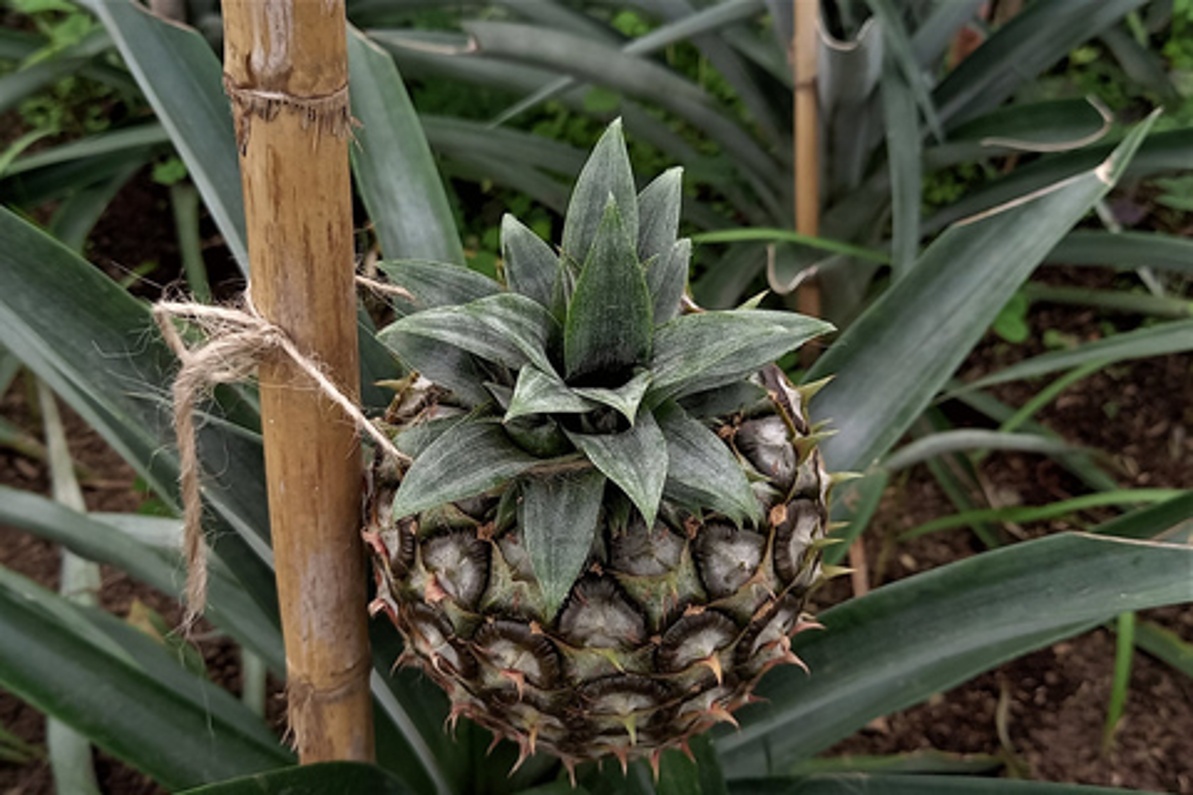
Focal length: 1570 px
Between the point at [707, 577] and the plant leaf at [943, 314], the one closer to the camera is the point at [707, 577].
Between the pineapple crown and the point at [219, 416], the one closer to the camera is the pineapple crown.
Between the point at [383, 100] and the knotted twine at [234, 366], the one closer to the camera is the knotted twine at [234, 366].
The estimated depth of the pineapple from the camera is 40.7cm.
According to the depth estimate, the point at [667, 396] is 41.6cm from the camera.
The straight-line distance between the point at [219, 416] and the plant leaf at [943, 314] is 24.5cm.
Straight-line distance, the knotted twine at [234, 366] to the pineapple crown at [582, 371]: 9.0cm.
